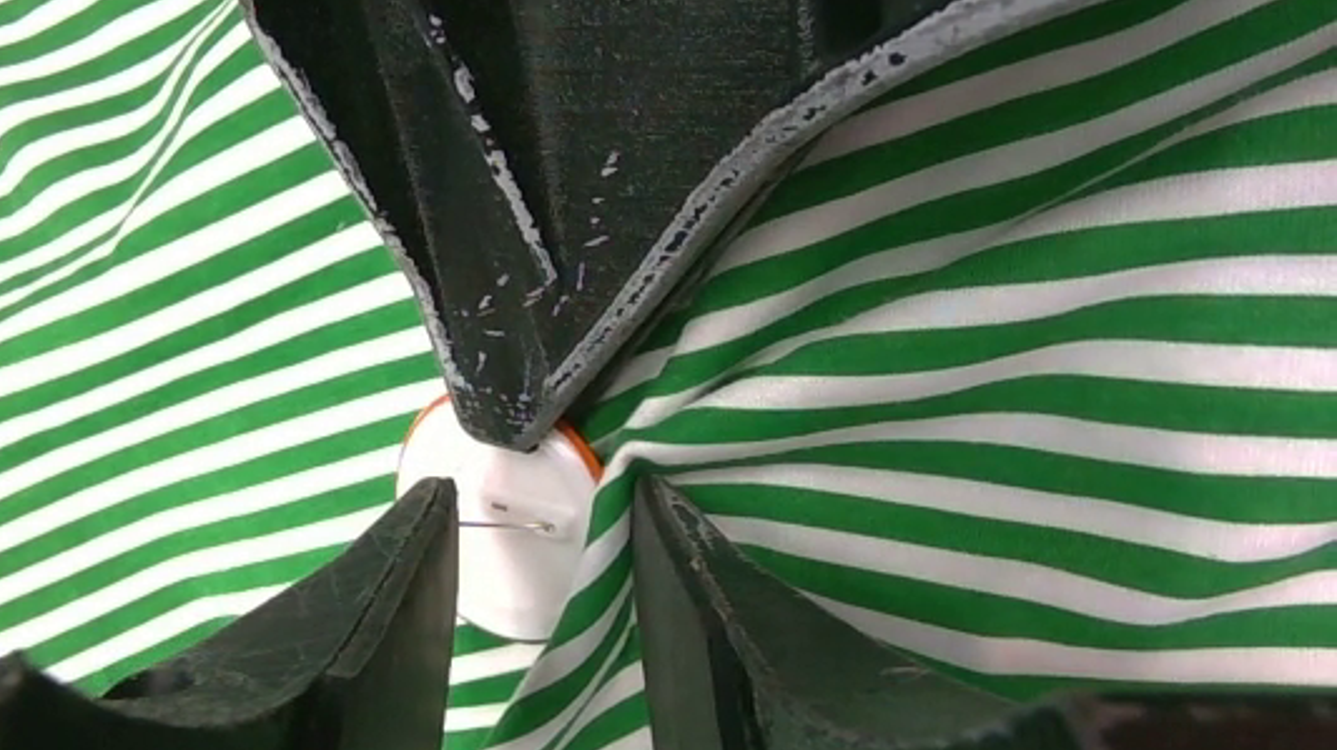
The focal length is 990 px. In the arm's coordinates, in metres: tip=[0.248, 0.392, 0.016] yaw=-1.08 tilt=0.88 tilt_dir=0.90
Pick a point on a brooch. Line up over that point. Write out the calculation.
Brooch: pixel (515, 543)
Spot straight below the gripper: (547, 499)
Gap right in the image ≈ -0.005 m
Gap up in the image ≈ -0.007 m
Image right, in the arm's axes = (cos(yaw), sin(yaw)) = (cos(-1.08), sin(-1.08)) = (0.471, -0.882)
Image up, in the arm's axes = (-sin(yaw), cos(yaw)) = (0.882, 0.471)
Move = gap right × image right + gap up × image up = -0.005 × (0.471, -0.882) + (-0.007) × (0.882, 0.471) = (-0.009, 0.001) m
Target = tip + move = (0.248, 0.392) + (-0.009, 0.001) = (0.239, 0.393) m
Distance to move = √((-0.009)² + 0.001²) = 0.009 m
Lined up before moving (within 0.02 m)? 0.009 < 0.02, so yes
